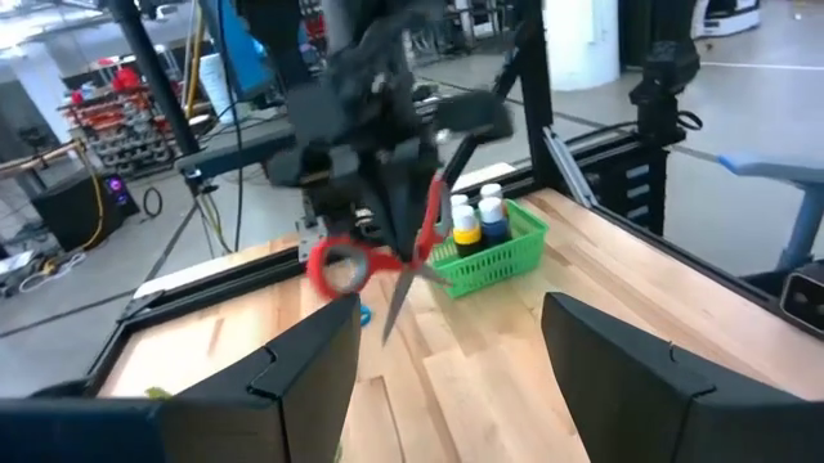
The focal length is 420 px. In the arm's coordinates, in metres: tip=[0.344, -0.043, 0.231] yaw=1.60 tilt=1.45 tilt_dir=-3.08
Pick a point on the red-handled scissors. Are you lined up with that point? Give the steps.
Red-handled scissors: pixel (374, 261)
Going straight down, the gripper lands: below the picture
Error right in the picture ≈ -0.056 m
Error up in the picture ≈ 0.150 m
Picture right, in the arm's axes = (cos(yaw), sin(yaw)) = (cos(1.60), sin(1.60)) = (-0.029, 1.000)
Picture up, in the arm's axes = (-sin(yaw), cos(yaw)) = (-1.000, -0.029)
Move = error right · picture right + error up · picture up = -0.056 · (-0.029, 1.000) + 0.150 · (-1.000, -0.029) = (-0.148, -0.060) m
New position = tip + move = (0.344, -0.043) + (-0.148, -0.060) = (0.196, -0.103) m
Length of the move = √((-0.148)² + (-0.060)²) = 0.160 m
Lined up (within 0.02 m)? 0.160 ≥ 0.02, so no
